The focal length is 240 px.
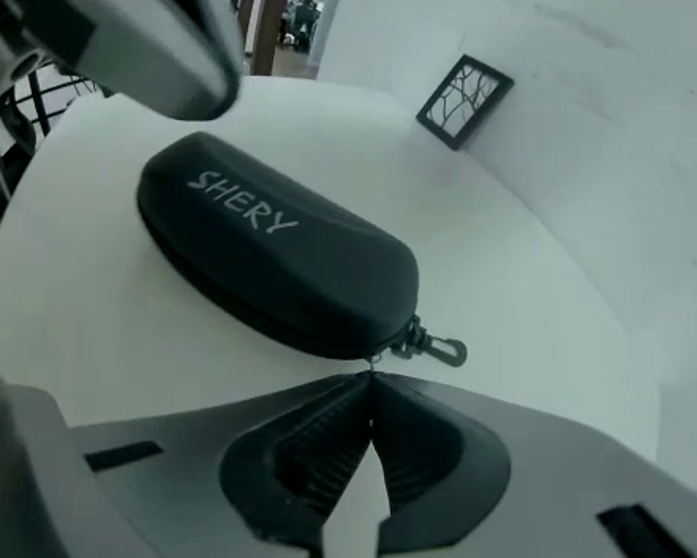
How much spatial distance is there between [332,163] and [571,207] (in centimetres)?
34.0

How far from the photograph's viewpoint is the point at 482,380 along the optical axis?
13.9 cm

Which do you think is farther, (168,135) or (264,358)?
(168,135)

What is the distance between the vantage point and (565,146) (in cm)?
22.7

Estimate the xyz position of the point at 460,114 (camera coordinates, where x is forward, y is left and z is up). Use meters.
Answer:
(0.322, -0.186, 0.279)

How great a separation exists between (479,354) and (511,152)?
341 millimetres

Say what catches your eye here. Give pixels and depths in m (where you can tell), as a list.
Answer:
- case (277, 247)
- clip (437, 348): 0.145 m

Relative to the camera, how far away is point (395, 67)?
0.42 metres

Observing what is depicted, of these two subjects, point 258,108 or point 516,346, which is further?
point 258,108

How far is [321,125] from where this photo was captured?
10.93 inches

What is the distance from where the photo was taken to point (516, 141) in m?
0.28

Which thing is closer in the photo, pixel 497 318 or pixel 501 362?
pixel 501 362

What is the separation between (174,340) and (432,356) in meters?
0.15

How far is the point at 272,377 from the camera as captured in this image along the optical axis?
11.6cm

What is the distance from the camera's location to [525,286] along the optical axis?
20.2 cm

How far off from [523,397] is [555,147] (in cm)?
34.2

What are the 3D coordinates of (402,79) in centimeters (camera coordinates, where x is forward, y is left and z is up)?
(41.7, -10.9, 44.0)

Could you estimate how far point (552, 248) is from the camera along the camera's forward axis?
0.26m
